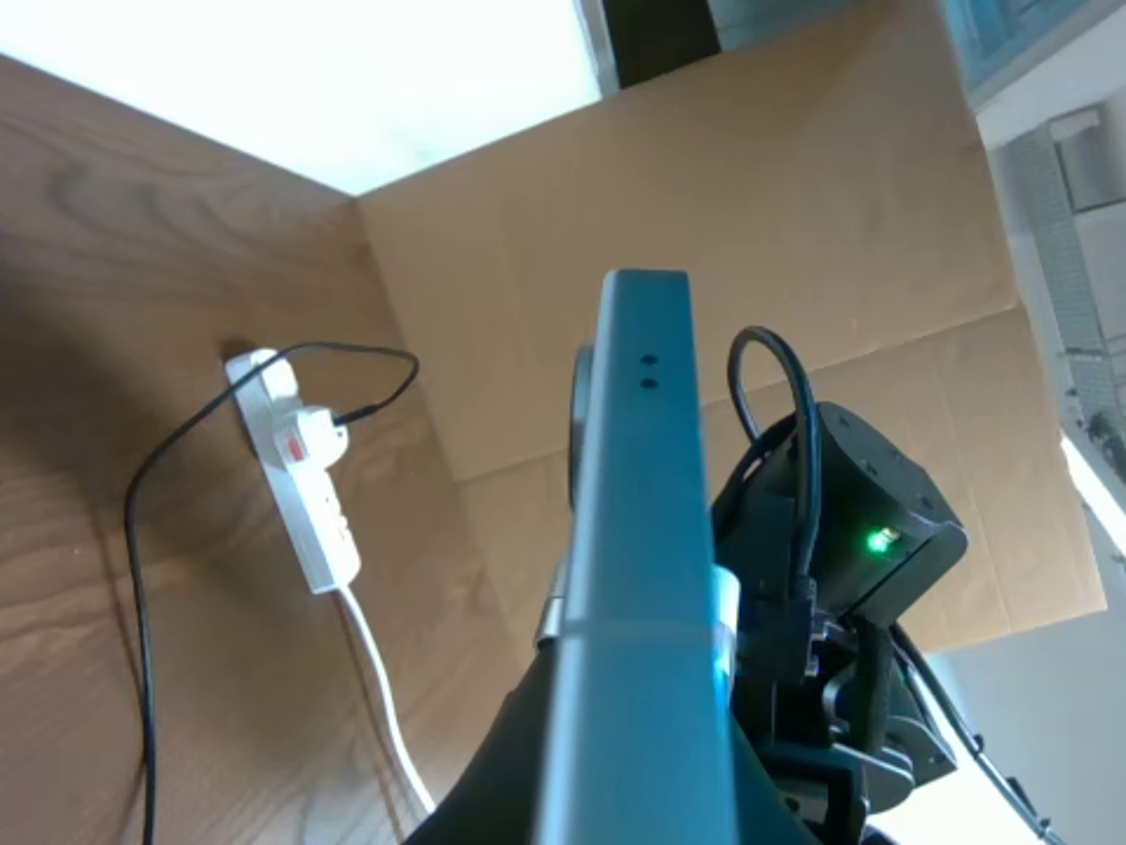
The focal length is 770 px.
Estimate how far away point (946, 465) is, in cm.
99.7
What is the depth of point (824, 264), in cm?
97.6
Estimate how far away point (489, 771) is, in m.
0.064
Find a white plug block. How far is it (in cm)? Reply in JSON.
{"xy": [282, 421], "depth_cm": 61.7}
